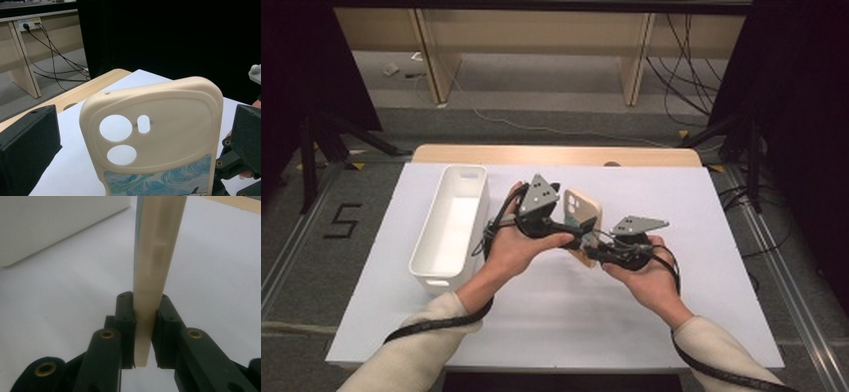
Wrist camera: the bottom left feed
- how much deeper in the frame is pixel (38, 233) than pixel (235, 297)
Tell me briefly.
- 5.4cm farther.
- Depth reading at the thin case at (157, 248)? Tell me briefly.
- Maybe 6.4cm.
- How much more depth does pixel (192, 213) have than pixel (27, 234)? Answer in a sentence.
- Pixel (192, 213) is 7.1cm farther back.
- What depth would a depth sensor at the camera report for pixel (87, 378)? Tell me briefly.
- About 4.9cm.
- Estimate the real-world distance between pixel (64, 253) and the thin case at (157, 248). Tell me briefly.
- Straight line: 24.3cm.
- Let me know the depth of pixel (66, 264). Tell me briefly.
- 25.8cm from the camera.
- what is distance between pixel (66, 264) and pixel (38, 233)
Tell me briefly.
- Around 6.3cm.
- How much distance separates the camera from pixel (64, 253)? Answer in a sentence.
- Its depth is about 27.5cm.
